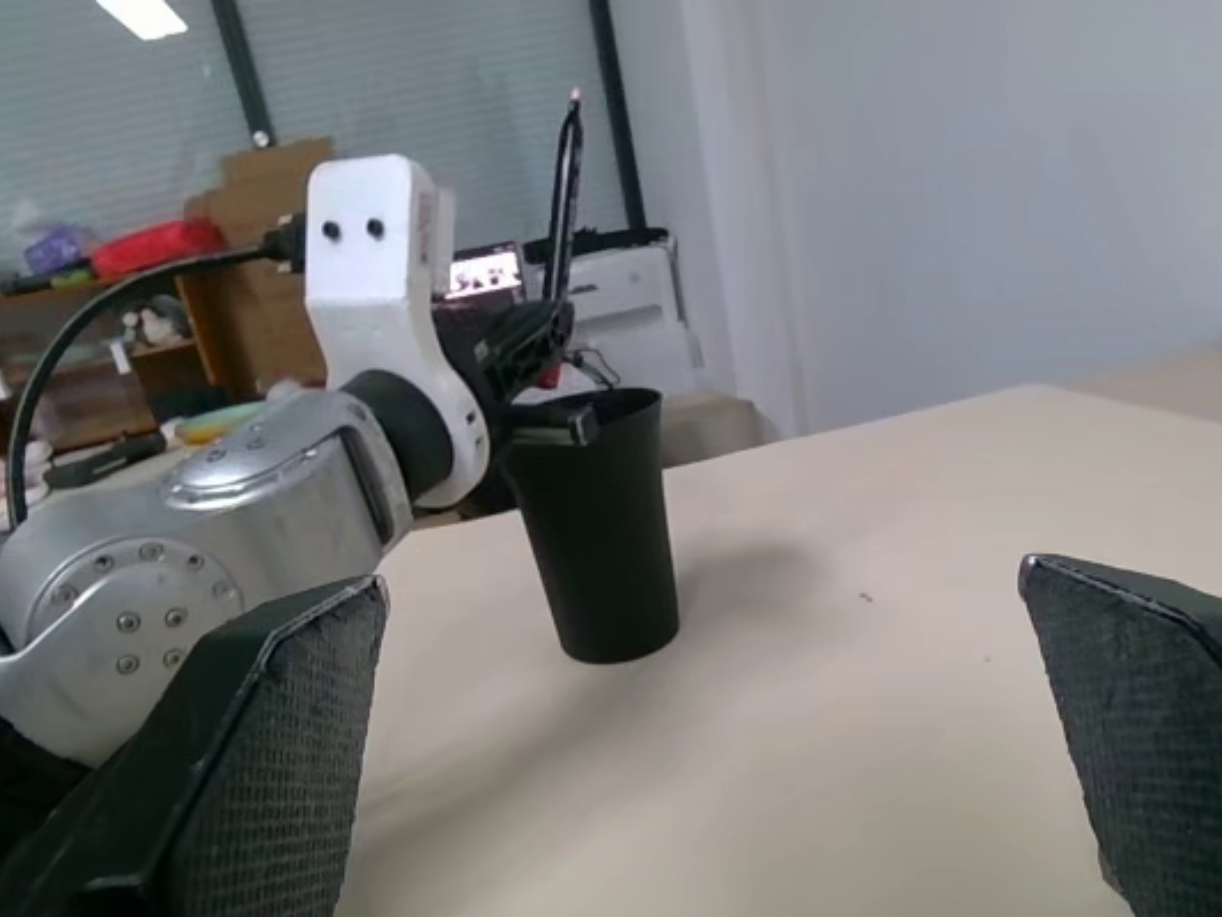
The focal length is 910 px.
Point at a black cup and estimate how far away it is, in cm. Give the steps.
Position in the image: (598, 529)
Edges: (528, 533), (667, 521)
Size in the image = sqrt((667 - 528)^2 + (533 - 521)^2) = 140 px
Actual size: about 6.2 cm
Distance = focal length * actual size / size in the image = 910 * 6.2 / 140 = 40.3 cm
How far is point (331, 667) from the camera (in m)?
0.084
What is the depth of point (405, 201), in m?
0.277
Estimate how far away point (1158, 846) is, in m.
0.077
